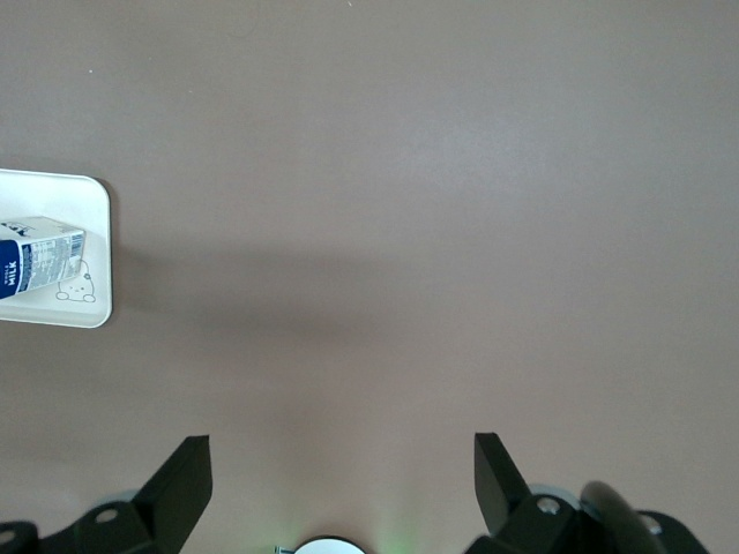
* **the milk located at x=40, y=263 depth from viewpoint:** 560 mm
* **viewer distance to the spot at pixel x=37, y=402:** 689 mm
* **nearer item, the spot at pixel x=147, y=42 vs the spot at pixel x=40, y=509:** the spot at pixel x=147, y=42
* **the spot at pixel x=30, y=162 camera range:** 621 mm
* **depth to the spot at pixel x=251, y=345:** 652 mm
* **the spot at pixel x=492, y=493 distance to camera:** 125 mm
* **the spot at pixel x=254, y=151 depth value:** 602 mm
